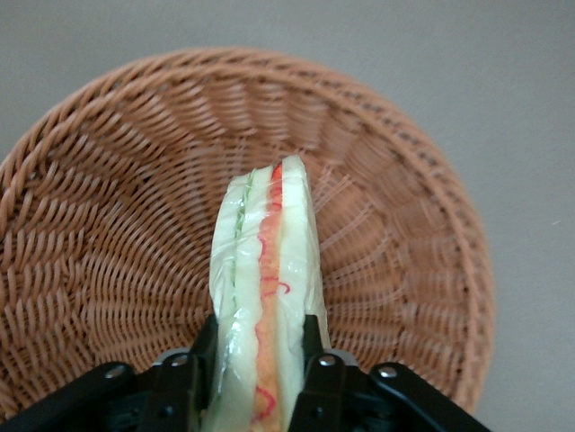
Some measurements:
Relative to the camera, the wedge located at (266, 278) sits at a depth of 0.150 m.
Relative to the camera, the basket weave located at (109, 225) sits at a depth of 0.224 m.
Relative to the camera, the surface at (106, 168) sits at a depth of 0.208 m.
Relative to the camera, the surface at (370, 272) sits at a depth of 0.227 m.
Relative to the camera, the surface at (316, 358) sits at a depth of 0.118 m.
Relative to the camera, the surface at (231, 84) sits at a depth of 0.181 m.
